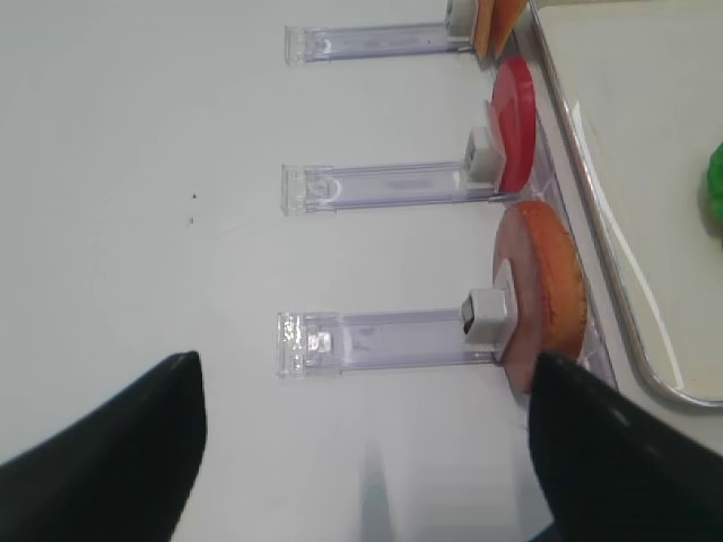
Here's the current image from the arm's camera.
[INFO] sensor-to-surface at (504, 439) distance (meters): 0.296
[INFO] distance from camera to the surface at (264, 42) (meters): 0.467
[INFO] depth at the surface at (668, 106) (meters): 0.410
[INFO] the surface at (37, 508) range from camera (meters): 0.067
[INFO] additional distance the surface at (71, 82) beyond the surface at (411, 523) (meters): 0.171
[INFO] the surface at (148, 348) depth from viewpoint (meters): 0.330
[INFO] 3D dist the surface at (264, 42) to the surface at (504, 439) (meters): 0.360
